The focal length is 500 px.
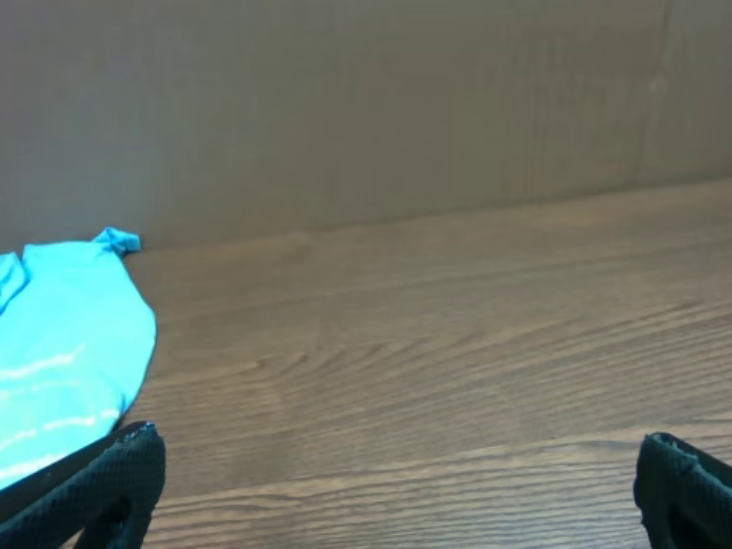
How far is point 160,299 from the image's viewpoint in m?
0.514

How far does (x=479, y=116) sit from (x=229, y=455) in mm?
436

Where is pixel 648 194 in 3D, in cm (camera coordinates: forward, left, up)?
(59.5, -35.6, 10.1)

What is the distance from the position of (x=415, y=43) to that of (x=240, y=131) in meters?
0.212

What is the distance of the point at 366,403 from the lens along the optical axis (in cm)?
34.5

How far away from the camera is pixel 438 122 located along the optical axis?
0.560 m

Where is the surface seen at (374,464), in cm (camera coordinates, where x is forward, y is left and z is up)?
(30.0, -0.6, -11.5)

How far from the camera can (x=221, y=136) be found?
0.557m

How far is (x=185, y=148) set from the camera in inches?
22.16

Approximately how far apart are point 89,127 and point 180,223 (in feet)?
0.446

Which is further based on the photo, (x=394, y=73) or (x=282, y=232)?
(x=282, y=232)

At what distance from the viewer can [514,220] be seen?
22.66 inches

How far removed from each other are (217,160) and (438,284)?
291 mm

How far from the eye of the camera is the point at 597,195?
61.0cm

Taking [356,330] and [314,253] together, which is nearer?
[356,330]

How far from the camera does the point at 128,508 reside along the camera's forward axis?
0.088 m

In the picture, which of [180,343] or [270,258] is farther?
[270,258]

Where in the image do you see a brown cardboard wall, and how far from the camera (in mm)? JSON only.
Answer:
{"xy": [374, 107], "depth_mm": 547}
